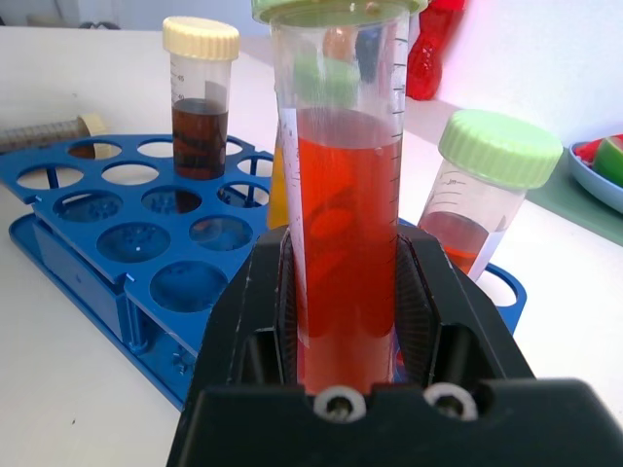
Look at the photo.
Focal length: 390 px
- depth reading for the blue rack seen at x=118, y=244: 17 cm
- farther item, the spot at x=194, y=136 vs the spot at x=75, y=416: the spot at x=194, y=136
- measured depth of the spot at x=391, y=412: 6 cm
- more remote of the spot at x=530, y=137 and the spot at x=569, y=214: the spot at x=569, y=214
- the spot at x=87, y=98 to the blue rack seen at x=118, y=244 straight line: 30 cm
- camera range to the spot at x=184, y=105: 18 cm
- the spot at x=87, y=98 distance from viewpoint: 39 cm
